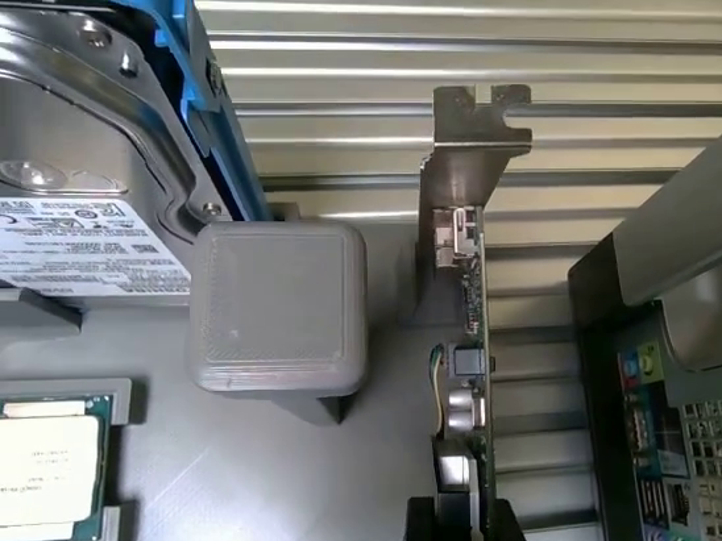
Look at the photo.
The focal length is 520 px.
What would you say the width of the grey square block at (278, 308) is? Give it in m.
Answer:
0.028 m
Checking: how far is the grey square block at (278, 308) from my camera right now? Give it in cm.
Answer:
8.3 cm
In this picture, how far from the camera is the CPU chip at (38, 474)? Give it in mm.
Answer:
185 mm
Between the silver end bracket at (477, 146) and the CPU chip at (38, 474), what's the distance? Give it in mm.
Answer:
191 mm
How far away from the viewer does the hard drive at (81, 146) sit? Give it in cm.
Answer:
10.3 cm
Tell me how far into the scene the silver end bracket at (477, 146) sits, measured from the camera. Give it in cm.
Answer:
11.3 cm
